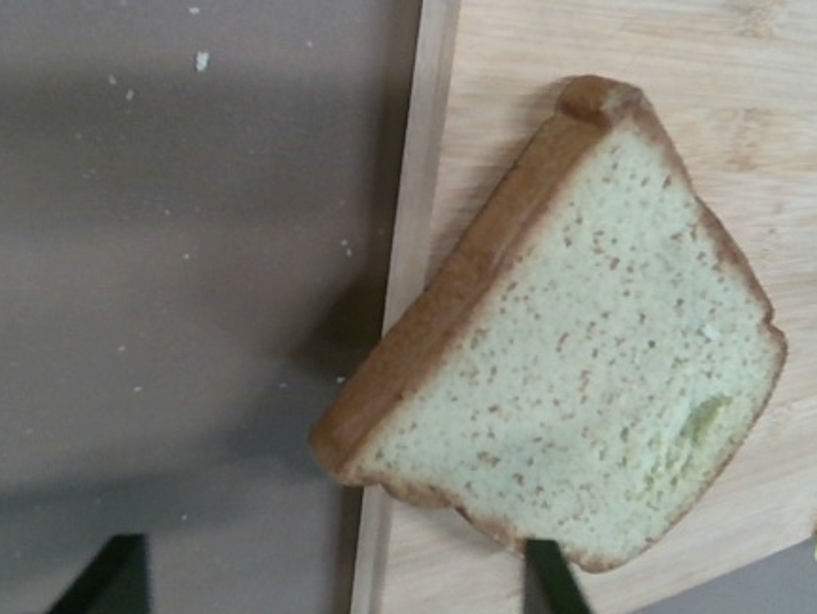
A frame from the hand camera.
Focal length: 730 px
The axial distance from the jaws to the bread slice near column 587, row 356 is 3.6 cm.
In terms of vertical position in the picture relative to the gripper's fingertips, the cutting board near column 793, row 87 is further up.
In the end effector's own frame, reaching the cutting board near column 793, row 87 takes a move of 13.4 cm right, 11.6 cm up and 6.8 cm forward.
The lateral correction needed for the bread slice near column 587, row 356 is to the right.
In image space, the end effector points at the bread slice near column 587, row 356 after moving up.
